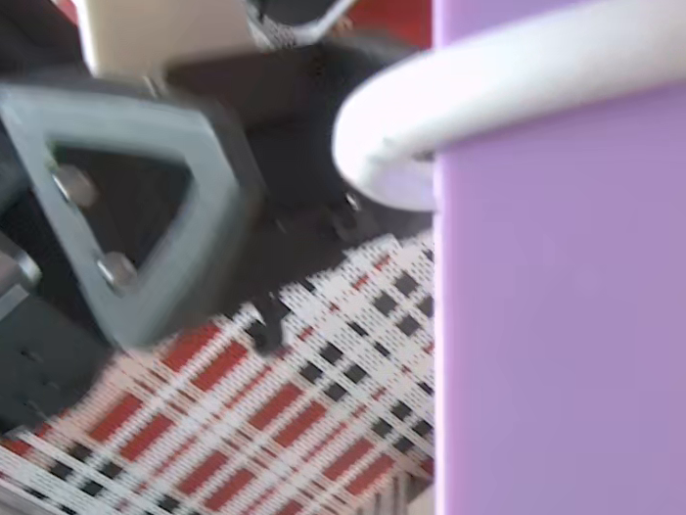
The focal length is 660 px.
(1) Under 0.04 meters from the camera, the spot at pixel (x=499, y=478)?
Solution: no
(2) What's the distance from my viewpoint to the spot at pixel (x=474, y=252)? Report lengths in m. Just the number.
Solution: 0.066
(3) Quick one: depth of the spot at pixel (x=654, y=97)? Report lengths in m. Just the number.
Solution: 0.060
